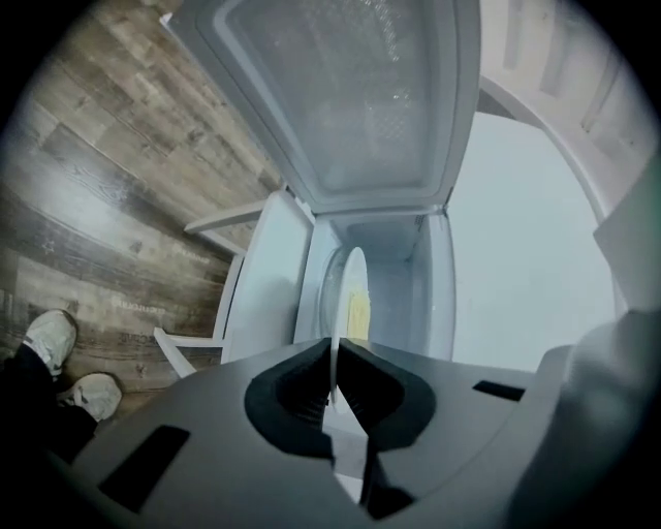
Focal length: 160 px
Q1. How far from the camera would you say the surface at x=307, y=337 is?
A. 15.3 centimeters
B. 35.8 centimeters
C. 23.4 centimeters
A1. C. 23.4 centimeters

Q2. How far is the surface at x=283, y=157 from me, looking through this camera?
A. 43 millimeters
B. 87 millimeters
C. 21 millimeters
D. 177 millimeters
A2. D. 177 millimeters

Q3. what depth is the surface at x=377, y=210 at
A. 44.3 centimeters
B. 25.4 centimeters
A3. B. 25.4 centimeters

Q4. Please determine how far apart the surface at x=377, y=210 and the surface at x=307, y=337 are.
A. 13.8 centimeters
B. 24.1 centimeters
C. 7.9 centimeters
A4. B. 24.1 centimeters

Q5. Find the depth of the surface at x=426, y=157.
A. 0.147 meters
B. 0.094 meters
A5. A. 0.147 meters

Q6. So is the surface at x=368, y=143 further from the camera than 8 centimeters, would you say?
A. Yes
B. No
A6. A. Yes

